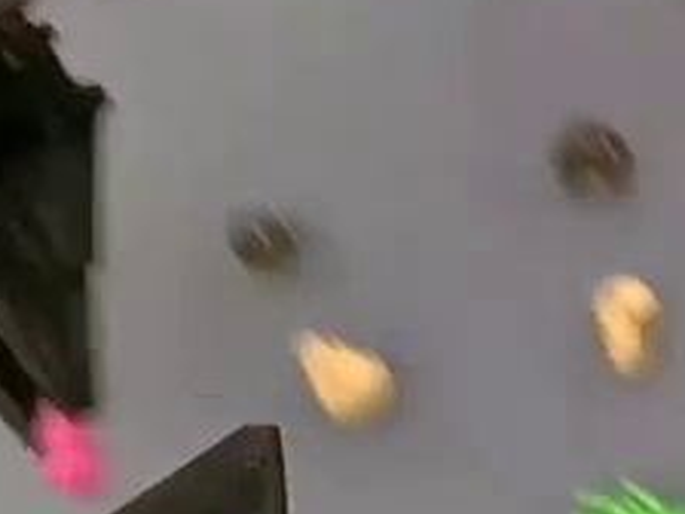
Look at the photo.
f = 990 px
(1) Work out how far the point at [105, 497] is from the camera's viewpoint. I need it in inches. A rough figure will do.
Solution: 14 inches
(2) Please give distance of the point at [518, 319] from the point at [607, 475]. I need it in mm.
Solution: 54 millimeters
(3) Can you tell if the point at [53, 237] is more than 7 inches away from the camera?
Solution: Yes
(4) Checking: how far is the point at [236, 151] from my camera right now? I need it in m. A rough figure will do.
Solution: 0.38 meters
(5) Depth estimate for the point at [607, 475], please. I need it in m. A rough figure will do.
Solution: 0.26 meters
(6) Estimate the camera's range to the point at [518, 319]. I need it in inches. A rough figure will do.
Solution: 11 inches
